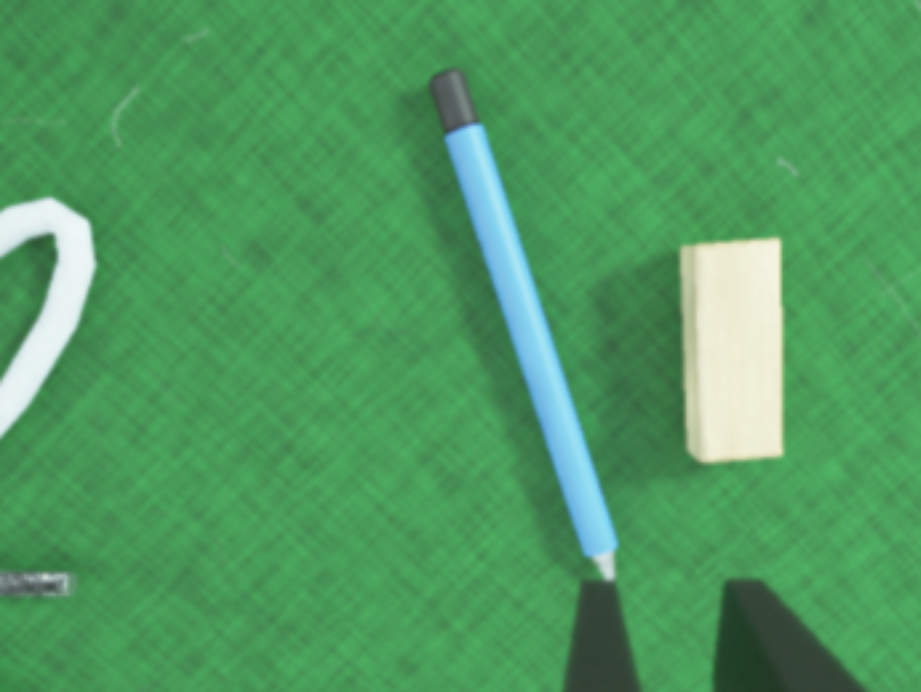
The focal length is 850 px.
- How far does the arm still need to advance before the fingertips are even with the block at (x=732, y=351)?
- 4.0in.
- Could you estimate how far the bolt at (x=1, y=583) is from the fingertips of the gripper?
- 6.8in.
- Lateral offset, tool tip to the block at (x=732, y=351)?
- 1.2in to the right.
- How far is the pen at (x=524, y=313) from the end of the gripper fingers?
- 4.4in.
- How far to the side of the end effector does the surface at (x=895, y=351) lie?
- 3.0in to the right.
- pointing line of jaws within 1.5in of the surface at (x=313, y=220)
- No.
- In this picture, how far from the camera is the surface at (x=895, y=351)?
- 8.1in.
- In the direction the gripper is pointing, how far off is the surface at (x=666, y=346)?
- 4.6in.
